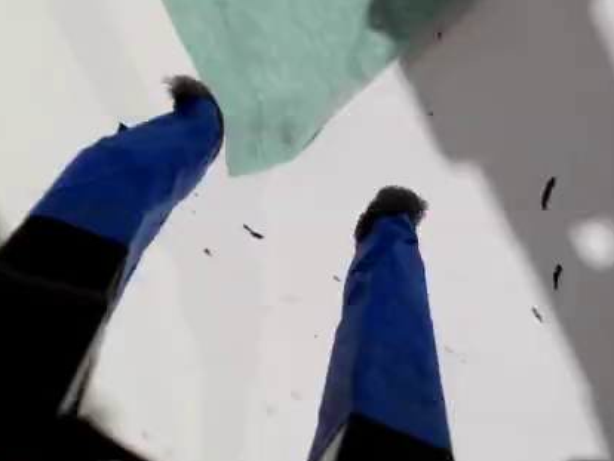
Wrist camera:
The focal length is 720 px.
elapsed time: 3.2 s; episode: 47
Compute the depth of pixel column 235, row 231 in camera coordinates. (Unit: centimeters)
32.8 centimeters
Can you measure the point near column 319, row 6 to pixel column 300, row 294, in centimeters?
12.0 centimeters
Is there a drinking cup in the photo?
No, there is no drinking cup in view.
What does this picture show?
Two gripper fingers wrapped in blue, with dark fuzzy tips, reach over a white surface with a mint green cloth on it.
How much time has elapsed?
3.2 s
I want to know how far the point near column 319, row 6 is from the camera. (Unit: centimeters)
26.9 centimeters
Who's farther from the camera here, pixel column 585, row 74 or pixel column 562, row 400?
Pixel column 562, row 400
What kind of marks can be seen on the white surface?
It has scattered small dark marks or scuffs.
